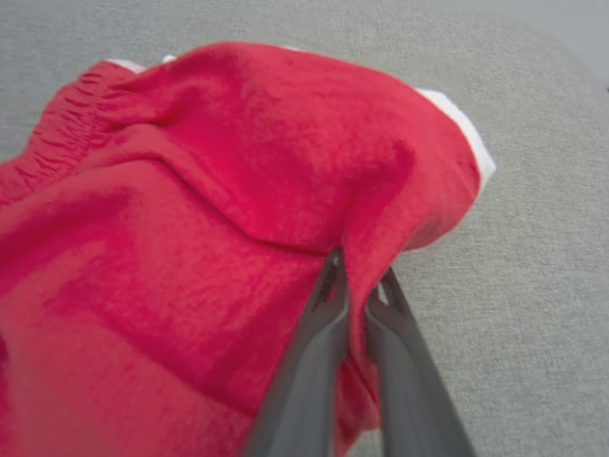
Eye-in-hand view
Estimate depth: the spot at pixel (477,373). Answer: I'd say 14.3 cm.
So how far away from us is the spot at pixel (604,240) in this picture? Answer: About 18.1 cm.
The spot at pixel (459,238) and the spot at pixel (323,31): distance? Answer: Approximately 17.8 cm.
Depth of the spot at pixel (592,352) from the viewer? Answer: Close to 15.0 cm.
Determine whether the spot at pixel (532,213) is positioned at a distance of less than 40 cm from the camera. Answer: yep
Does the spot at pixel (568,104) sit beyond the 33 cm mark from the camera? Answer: nope
